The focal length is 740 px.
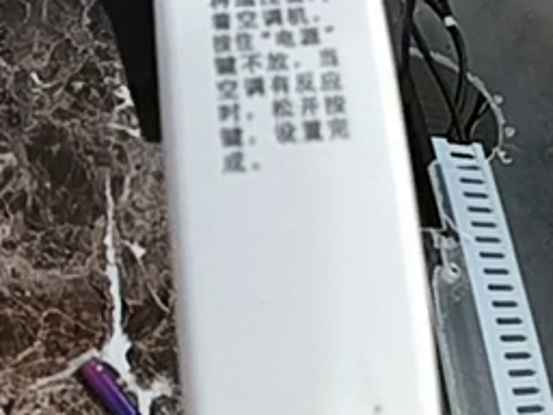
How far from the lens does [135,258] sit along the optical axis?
37.2 cm

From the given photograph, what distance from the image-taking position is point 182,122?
0.086m

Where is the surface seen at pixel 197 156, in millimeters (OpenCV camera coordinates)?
(-9, -6, 85)

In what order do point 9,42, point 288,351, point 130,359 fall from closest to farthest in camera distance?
point 288,351, point 130,359, point 9,42

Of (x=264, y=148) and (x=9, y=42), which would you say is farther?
(x=9, y=42)

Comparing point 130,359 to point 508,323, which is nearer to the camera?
point 130,359

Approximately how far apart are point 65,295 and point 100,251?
31mm

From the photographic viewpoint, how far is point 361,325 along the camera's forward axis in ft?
0.267

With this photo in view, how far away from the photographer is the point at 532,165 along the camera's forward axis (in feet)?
1.620

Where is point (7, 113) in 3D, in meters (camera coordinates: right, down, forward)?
(-0.152, -0.053, 0.398)

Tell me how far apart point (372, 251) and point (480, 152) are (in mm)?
423

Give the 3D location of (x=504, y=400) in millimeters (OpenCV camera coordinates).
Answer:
(125, 105, 384)

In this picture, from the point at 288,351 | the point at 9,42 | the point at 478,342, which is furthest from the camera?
the point at 9,42

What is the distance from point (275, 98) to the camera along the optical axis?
86 millimetres

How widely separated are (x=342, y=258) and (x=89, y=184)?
12.79 inches

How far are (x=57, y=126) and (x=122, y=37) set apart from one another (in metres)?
0.319

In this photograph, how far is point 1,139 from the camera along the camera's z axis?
388 mm

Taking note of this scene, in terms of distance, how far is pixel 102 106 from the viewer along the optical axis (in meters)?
0.421

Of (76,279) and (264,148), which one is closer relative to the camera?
(264,148)

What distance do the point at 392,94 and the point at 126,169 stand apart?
1.077 ft

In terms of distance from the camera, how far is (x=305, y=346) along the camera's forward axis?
0.081m

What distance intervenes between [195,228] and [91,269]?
0.292m

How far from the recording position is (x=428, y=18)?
0.548 meters
